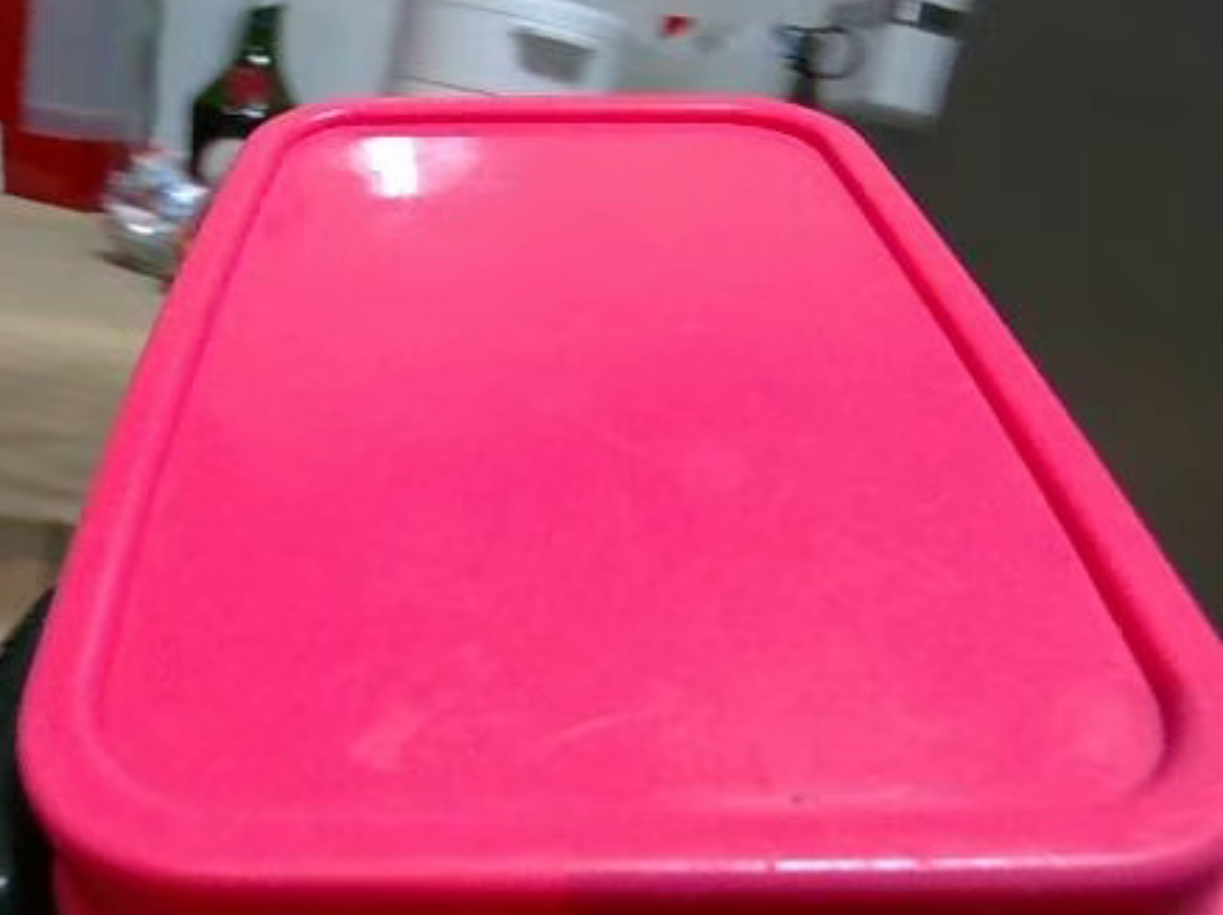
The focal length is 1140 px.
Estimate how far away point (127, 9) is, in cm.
79.9
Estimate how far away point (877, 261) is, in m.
0.08
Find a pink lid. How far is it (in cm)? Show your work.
Location: (631, 519)
Opposite edges: (71, 556), (1162, 556)
Size in pixels = 1162 - 71 = 1091 px
True size: about 5.9 cm
Distance = focal length * true size / size in pixels = 1140 * 5.9 / 1091 = 6.2 cm
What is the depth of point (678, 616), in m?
0.06
